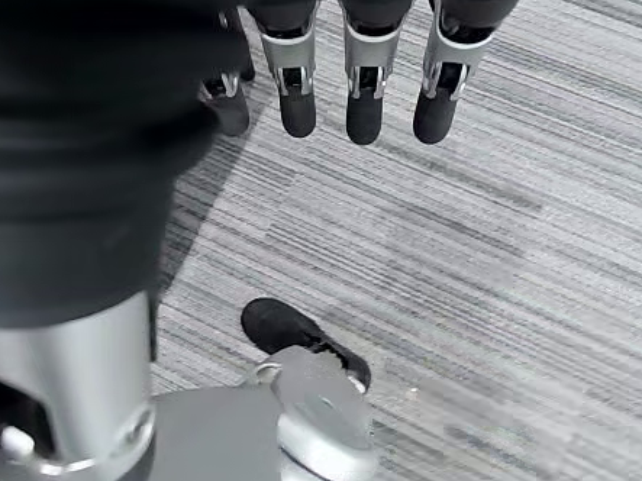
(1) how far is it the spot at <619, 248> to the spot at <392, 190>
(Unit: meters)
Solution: 0.302
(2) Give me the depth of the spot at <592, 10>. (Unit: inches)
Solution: 26.3
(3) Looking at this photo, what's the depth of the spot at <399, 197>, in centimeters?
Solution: 61.9
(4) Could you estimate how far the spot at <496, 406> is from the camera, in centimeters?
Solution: 55.3
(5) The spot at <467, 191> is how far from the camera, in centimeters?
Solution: 61.6
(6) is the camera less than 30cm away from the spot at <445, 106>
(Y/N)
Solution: Y
